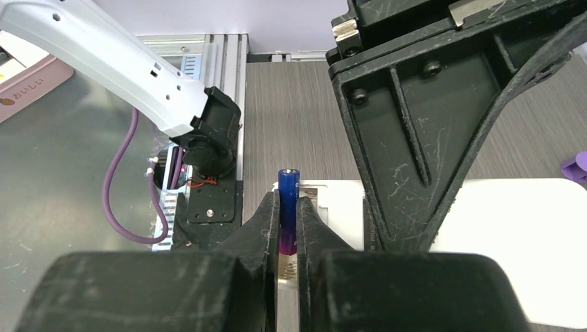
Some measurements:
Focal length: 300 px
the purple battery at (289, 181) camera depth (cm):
13.5
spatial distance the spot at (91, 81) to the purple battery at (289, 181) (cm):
61.2
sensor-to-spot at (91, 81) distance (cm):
57.3
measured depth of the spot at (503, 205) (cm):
11.6
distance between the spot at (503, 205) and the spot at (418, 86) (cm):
5.7
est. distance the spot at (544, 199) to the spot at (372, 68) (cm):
8.2
